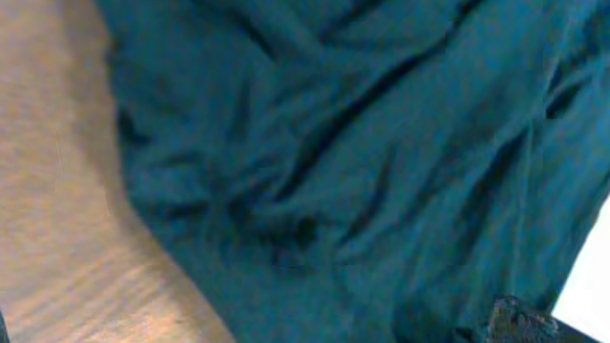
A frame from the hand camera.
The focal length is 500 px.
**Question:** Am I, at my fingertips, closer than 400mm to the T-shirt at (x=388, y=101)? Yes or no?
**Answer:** yes

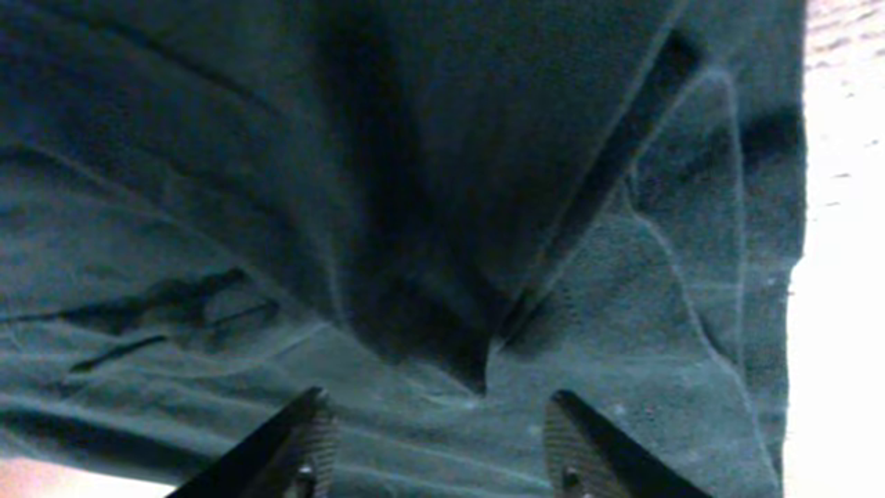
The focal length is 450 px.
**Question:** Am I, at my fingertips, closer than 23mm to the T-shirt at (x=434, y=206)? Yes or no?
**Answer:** no

